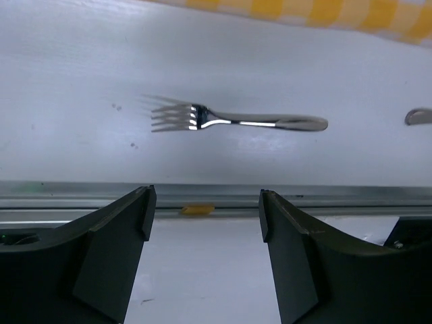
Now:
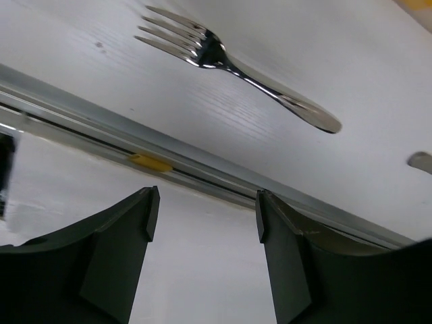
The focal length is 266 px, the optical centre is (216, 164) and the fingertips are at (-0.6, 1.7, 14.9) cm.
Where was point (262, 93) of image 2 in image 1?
[252, 126]
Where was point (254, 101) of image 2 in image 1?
[249, 134]
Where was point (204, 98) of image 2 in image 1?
[213, 147]
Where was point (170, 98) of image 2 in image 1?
[190, 158]
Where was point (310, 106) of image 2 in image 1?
[294, 118]
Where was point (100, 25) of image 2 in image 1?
[129, 133]
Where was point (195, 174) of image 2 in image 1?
[234, 205]
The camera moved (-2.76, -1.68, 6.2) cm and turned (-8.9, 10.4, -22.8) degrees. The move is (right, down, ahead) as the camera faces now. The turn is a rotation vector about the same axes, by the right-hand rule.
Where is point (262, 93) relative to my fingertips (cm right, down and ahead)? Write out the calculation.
Same point in image 1: (252, 126)
Lens distortion: small
Without the rotation = (252, 126) rotated by (8.9, -10.4, 22.8) degrees = (225, 92)
Disparity in x = 225 − 262 = -37 px
Pixels from centre = 225 − 216 = 9 px
Depth = (focal length × move right − pixels from centre × move ahead) ÷ disparity = (266 × (-2.76) − 9 × 6.2) ÷ (-37) = (-734.16 − 55.8) ÷ (-37) = -789.96 ÷ (-37) = 21.4 cm
Right of the camera = (x − centre x) × depth ÷ focal length = (262 − 216) × 21.4 ÷ 266 = 3.7 cm
Down from the camera = (y − centre y) × depth ÷ focal length = (93 − 164) × 21.4 ÷ 266 = -5.7 cm
From the fingertips = (right, down, depth) − fingertips = (3.7, -5.7, 21.4) − (-0.6, 1.7, 14.9) = (4.3, -7.4, 6.5) cm
Between the fingers? no
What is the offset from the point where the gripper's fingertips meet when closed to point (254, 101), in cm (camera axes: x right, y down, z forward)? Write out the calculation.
Same point in image 1: (249, 134)
Lens distortion: small
Without the rotation = (249, 134) rotated by (8.9, -10.4, 22.8) degrees = (219, 99)
Disparity in x = 219 − 254 = -35 px
Pixels from centre = 219 − 216 = 3 px
Depth = (focal length × move right − pixels from centre × move ahead) ÷ disparity = (266 × (-2.76) − 3 × 6.2) ÷ (-35) = (-734.16 − 18.6) ÷ (-35) = -752.76 ÷ (-35) = 21.5 cm
Right of the camera = (x − centre x) × depth ÷ focal length = (254 − 216) × 21.5 ÷ 266 = 3.1 cm
Down from the camera = (y − centre y) × depth ÷ focal length = (101 − 164) × 21.5 ÷ 266 = -5.1 cm
From the fingertips = (right, down, depth) − fingertips = (3.1, -5.1, 21.5) − (-0.6, 1.7, 14.9) = (3.7, -6.8, 6.6) cm
Between the fingers? no
